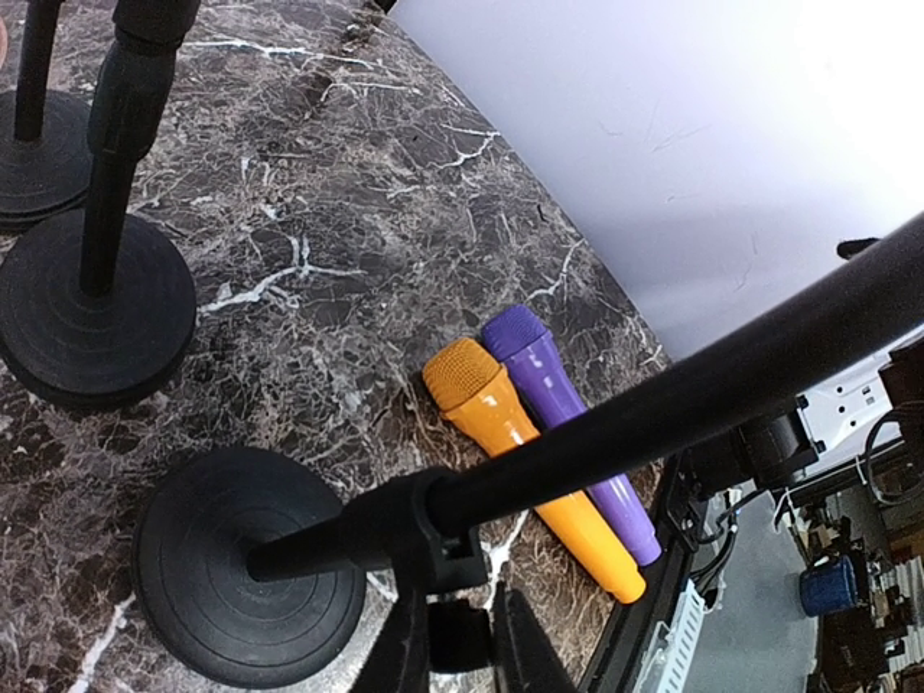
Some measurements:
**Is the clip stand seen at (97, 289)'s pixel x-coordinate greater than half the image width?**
no

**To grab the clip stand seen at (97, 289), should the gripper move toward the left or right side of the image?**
left

